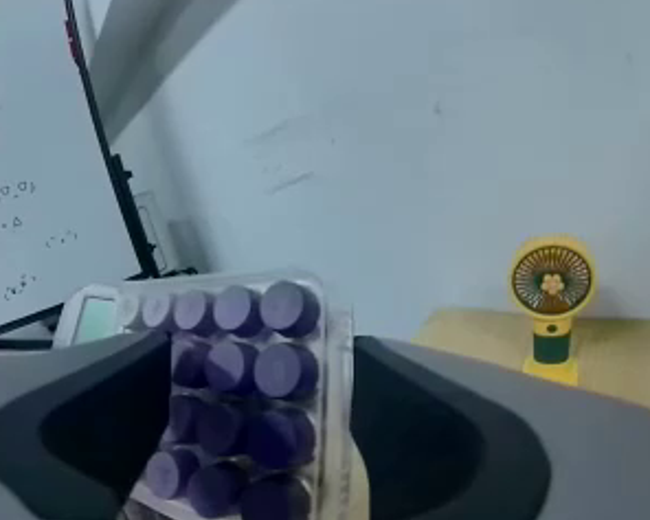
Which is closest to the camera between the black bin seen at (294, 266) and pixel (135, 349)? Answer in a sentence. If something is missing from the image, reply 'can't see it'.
can't see it
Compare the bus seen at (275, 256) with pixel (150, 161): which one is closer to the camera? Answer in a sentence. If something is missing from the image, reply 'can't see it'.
can't see it
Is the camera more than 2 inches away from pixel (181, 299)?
yes
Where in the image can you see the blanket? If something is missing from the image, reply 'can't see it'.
can't see it
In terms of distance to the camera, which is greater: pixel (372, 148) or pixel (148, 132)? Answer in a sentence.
Pixel (148, 132) is further away.
